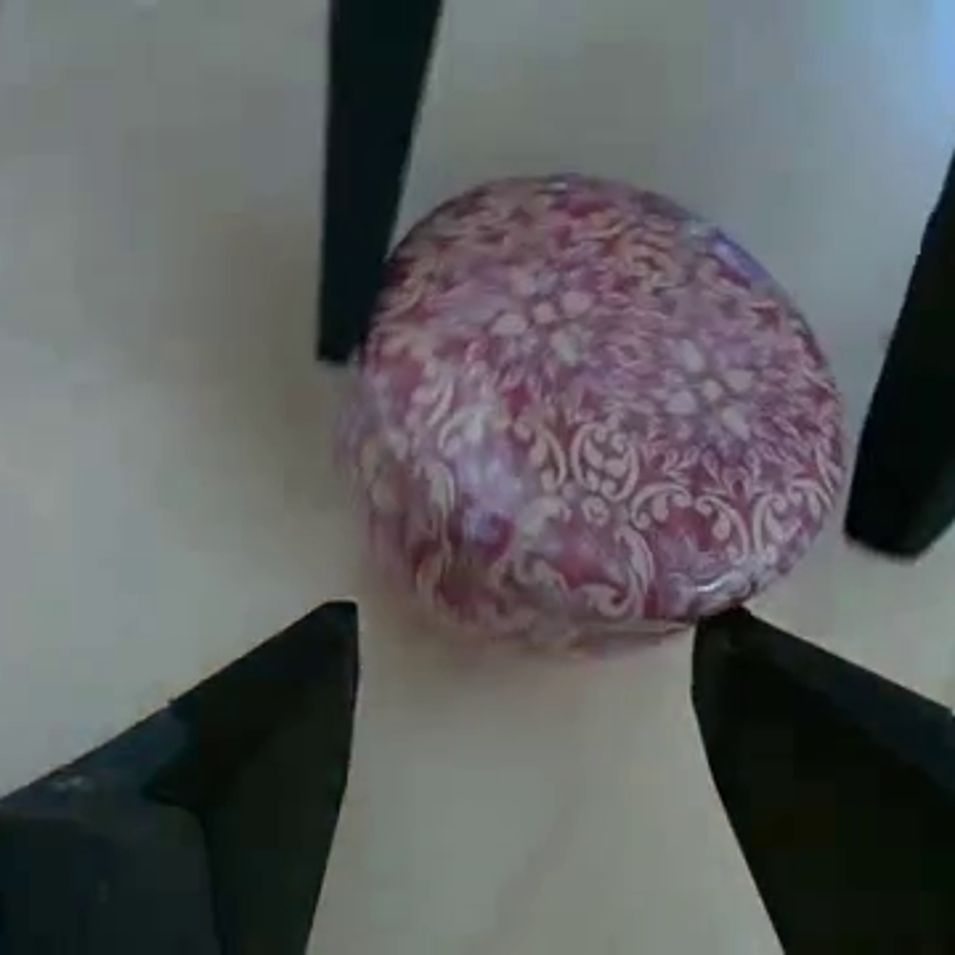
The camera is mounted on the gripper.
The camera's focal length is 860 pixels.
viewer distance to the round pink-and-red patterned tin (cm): 10.1
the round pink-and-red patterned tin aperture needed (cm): 6.2
